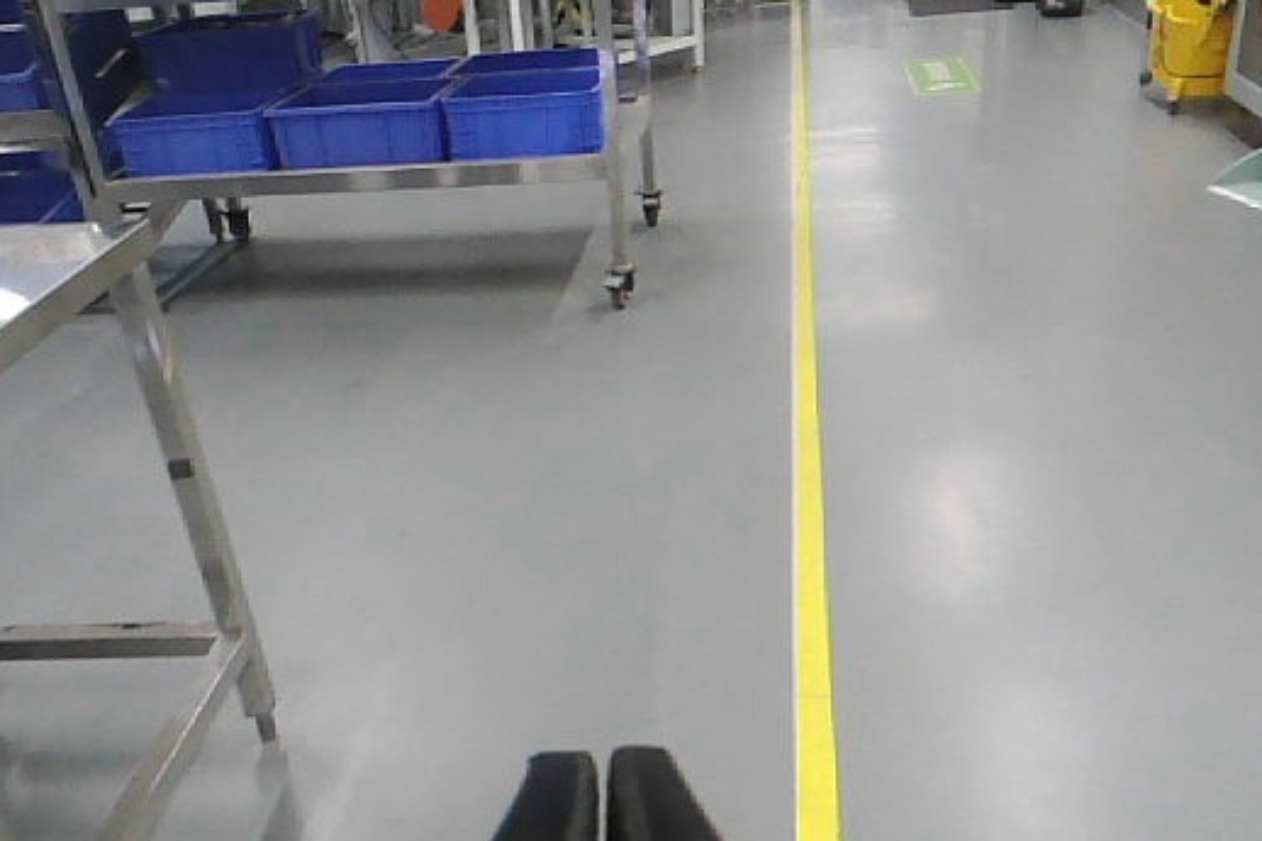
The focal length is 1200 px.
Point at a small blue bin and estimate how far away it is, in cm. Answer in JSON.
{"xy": [386, 123], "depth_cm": 314.0}
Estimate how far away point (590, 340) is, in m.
3.056
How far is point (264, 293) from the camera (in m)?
3.568
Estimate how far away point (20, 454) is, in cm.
273.9
